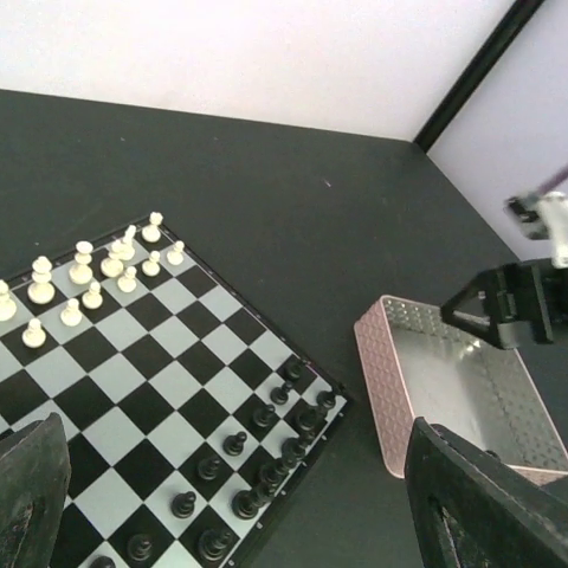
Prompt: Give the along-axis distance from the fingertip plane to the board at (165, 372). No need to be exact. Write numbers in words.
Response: twenty-three centimetres

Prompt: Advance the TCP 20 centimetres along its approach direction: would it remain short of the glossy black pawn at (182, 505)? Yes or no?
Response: no

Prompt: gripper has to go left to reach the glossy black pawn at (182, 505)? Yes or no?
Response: yes

